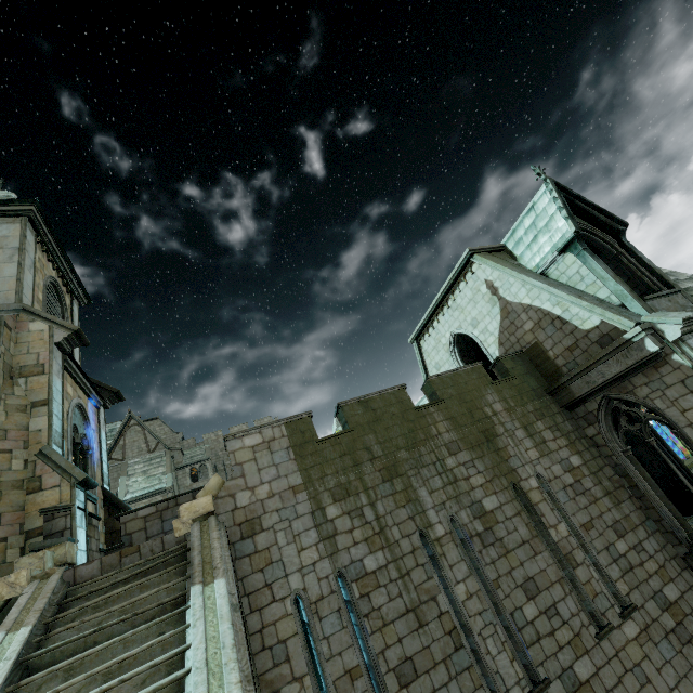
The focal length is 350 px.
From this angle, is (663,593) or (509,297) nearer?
(663,593)

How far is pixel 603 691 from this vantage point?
24.5ft

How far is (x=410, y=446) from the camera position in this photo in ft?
32.1

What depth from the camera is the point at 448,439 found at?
10.2 metres

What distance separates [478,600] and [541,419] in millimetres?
5920

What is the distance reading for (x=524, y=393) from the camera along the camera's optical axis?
1188 centimetres

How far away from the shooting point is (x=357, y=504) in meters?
8.57

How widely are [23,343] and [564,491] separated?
16458 millimetres

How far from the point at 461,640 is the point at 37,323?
14324mm

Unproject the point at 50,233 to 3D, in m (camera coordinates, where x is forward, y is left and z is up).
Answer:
(14.10, 12.05, 4.61)

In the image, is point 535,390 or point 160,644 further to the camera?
point 535,390

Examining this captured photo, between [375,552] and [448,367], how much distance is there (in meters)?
10.7

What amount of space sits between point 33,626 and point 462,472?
923 centimetres

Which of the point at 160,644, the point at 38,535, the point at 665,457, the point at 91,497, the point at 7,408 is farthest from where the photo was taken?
the point at 91,497

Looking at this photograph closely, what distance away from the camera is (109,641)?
4.99 m

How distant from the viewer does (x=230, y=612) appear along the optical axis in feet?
16.3

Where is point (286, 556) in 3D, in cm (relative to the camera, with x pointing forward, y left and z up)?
(761, 132, -460)

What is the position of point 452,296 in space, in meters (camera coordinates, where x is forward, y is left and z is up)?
(15.77, -4.81, 2.29)

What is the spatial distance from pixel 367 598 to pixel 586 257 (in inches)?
452

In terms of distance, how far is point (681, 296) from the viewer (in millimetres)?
10797

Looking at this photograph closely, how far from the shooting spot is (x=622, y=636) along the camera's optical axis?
8.21m

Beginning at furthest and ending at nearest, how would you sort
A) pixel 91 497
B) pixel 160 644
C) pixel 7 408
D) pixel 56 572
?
1. pixel 91 497
2. pixel 7 408
3. pixel 56 572
4. pixel 160 644

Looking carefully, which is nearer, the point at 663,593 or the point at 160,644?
the point at 160,644
